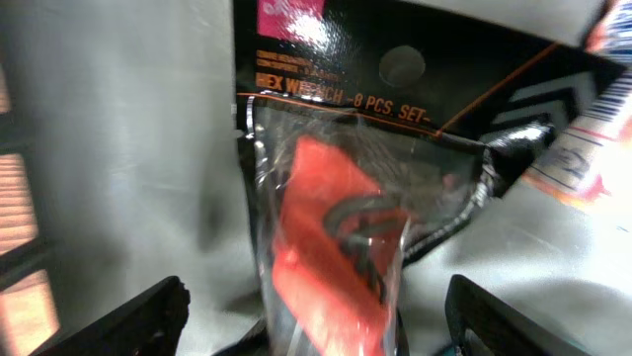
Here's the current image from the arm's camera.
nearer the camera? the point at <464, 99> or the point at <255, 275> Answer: the point at <464, 99>
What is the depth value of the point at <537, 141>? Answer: 7.4 centimeters
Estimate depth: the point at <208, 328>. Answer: 12.5 centimeters
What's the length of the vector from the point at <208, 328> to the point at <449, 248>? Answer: 9.6 centimeters
